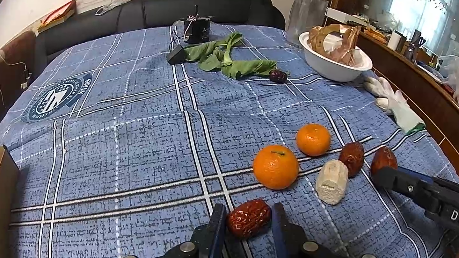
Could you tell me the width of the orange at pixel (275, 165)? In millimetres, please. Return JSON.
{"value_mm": 34}
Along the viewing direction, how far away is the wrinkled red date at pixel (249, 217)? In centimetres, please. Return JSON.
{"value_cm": 11.5}
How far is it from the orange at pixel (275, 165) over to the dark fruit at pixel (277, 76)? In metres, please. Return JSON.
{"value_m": 0.179}
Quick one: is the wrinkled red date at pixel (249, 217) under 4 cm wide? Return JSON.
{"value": true}
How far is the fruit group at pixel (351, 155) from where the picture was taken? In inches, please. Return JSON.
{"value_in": 6.5}
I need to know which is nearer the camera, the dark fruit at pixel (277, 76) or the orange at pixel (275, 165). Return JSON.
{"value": "orange"}
